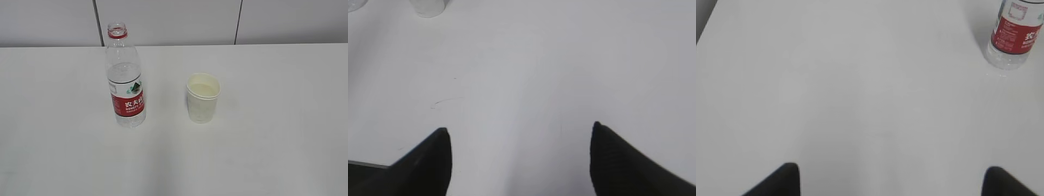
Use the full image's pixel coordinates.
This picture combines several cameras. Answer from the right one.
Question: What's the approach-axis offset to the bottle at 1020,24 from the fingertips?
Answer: 30.1 cm

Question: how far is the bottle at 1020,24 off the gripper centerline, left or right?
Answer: right 16.5 cm

